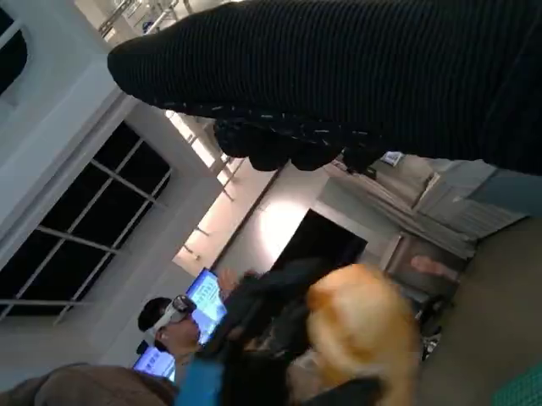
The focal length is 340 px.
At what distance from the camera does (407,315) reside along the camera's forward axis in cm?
16.8

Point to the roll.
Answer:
[364, 325]
